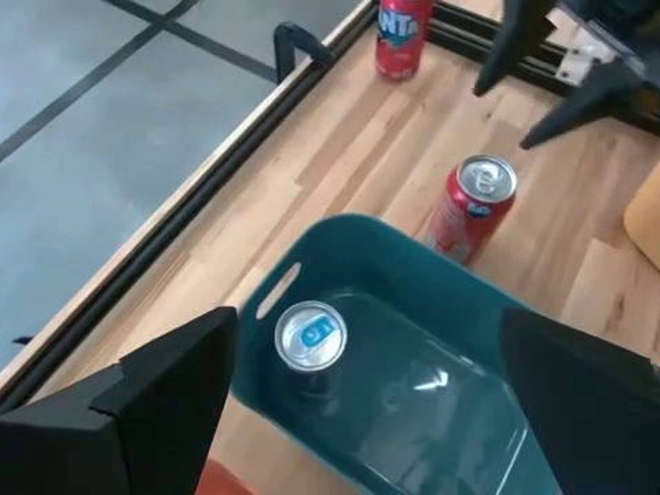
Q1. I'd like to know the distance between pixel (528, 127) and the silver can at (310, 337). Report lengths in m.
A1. Looks like 0.455 m.

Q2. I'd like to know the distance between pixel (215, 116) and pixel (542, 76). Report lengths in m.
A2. Looks like 1.386 m.

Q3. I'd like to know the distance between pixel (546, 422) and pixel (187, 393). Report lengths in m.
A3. Looks like 0.070 m.

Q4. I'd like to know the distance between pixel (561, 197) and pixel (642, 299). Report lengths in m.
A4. Looks like 0.146 m.

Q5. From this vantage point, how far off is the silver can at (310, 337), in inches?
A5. The silver can at (310, 337) sits about 12.6 in away.

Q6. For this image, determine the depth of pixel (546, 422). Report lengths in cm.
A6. 8.8 cm.

